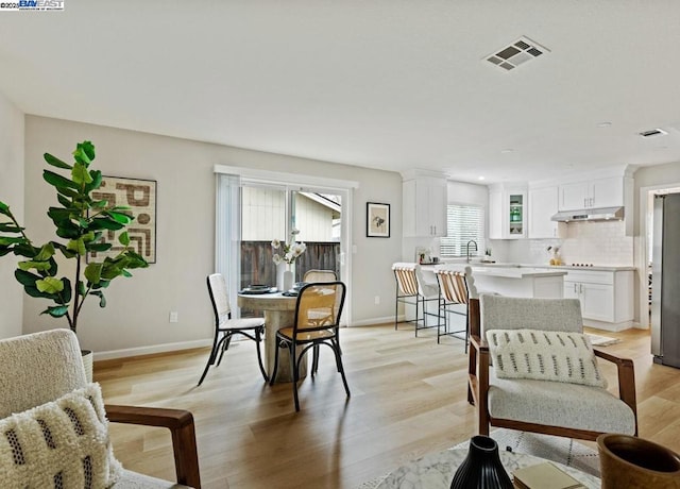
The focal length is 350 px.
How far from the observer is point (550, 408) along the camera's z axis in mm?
1733

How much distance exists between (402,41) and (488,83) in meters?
0.90

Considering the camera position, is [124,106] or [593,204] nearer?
[124,106]

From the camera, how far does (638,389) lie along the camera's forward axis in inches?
117

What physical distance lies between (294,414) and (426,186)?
4.17 meters

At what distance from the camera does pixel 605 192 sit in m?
5.36

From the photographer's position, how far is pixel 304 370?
10.6ft

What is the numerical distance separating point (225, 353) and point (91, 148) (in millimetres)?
2495

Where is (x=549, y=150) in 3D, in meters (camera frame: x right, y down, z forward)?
(2.62, -1.17, 4.37)

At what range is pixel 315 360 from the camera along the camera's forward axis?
3.27 metres

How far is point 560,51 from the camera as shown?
85.4 inches

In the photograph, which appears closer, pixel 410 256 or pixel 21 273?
pixel 21 273

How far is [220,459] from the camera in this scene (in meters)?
1.98

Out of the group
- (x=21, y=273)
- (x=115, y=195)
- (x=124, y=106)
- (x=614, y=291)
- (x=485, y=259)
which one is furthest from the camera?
(x=485, y=259)

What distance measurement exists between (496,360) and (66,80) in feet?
11.7

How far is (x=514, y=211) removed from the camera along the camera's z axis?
658 cm

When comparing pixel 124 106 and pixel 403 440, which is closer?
pixel 403 440

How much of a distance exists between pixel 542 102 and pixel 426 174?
2693mm

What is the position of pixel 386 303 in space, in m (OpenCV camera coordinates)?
(0.74, 0.95, 5.62)

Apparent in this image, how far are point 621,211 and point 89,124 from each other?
22.8ft

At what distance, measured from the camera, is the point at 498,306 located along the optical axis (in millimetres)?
2316

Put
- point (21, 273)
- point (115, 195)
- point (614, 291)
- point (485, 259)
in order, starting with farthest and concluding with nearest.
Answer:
point (485, 259), point (614, 291), point (115, 195), point (21, 273)

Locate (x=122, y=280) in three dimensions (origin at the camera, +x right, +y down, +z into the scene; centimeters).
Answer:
(-231, 38, 371)
